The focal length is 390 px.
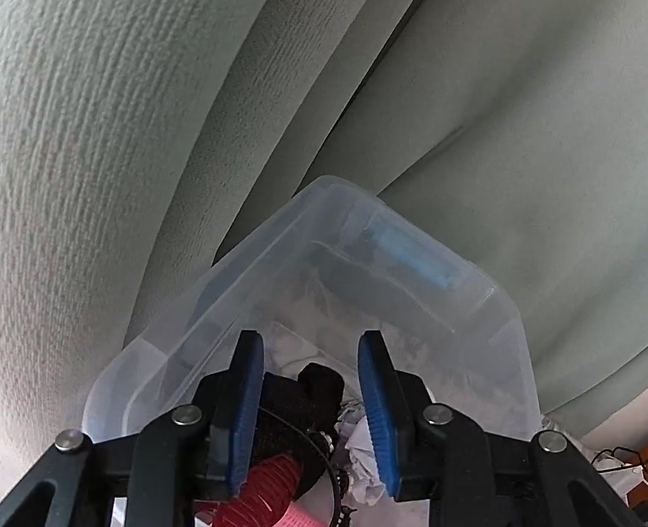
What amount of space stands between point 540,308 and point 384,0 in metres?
0.371

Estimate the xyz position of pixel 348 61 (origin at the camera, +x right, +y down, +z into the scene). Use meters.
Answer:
(0.021, -0.167, 0.295)

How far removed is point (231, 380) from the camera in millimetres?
92

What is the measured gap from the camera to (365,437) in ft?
0.801

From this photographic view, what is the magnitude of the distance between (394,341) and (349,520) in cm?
19.4

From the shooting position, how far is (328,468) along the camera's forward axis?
0.770ft

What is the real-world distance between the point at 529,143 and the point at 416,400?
30.9 cm

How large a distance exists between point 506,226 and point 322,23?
312 mm

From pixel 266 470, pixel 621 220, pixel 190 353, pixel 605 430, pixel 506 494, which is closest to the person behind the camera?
pixel 506 494

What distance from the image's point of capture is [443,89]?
0.316 meters

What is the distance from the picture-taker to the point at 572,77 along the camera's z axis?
25.8cm

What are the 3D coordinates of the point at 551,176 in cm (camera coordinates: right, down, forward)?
(21.4, -7.8, 31.6)

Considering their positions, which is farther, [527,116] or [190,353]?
[527,116]

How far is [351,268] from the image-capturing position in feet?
1.149

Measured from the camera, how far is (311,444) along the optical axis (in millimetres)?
242

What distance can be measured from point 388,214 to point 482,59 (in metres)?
0.168

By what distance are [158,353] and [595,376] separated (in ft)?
1.693

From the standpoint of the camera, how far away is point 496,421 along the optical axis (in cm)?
22.3

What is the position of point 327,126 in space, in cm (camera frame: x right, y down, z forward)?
(0.3, -12.3, 33.7)

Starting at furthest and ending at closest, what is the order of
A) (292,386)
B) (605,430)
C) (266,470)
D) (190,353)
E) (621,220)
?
(605,430) > (621,220) > (292,386) > (266,470) > (190,353)

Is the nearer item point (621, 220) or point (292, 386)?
point (292, 386)

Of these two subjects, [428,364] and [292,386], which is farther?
[428,364]

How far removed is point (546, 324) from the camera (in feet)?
1.383
